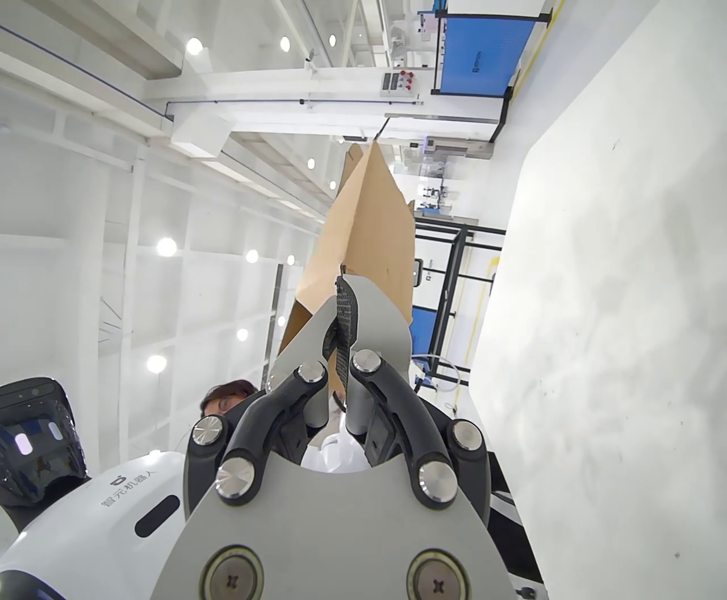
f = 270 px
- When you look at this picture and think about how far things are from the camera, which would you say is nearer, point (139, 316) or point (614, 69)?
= point (614, 69)
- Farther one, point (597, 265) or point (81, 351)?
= point (81, 351)
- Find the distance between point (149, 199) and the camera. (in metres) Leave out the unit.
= 3.11
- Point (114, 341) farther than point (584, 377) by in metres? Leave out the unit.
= 2.63
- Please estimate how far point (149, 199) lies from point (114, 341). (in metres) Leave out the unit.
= 1.65
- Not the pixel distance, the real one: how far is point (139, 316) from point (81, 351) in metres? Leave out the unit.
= 0.66
